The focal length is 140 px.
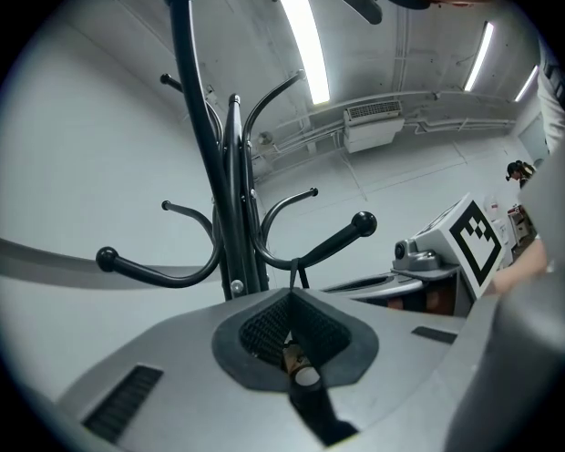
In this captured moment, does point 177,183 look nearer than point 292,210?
Yes

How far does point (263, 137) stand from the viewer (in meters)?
1.540

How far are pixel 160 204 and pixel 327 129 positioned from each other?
234.2 cm

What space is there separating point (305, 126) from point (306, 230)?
5.388ft

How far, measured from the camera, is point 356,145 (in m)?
1.878

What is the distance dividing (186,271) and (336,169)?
8.440 feet

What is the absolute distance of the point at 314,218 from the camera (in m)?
2.217

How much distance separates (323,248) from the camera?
11.1cm

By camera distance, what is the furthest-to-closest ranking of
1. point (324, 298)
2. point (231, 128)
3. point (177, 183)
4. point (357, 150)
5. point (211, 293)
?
1. point (357, 150)
2. point (211, 293)
3. point (177, 183)
4. point (231, 128)
5. point (324, 298)

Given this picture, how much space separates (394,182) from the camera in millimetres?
1846

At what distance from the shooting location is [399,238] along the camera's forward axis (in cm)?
169.6

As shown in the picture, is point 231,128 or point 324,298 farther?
point 231,128

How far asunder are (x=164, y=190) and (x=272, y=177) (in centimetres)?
200.5

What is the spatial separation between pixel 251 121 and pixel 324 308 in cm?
27.5

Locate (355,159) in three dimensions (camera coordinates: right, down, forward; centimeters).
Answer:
(130.6, -118.0, 212.9)

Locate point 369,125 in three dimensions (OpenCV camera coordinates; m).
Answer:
(1.235, -1.439, 1.485)

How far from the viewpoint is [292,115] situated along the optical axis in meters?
1.629

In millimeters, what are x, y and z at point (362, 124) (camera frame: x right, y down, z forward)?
(1132, -1453, 1516)

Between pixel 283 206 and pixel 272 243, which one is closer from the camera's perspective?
pixel 283 206

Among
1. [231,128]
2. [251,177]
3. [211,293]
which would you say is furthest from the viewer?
[211,293]

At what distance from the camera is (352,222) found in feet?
0.347

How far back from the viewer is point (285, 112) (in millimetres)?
1575

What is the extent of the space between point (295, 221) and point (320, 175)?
0.948m
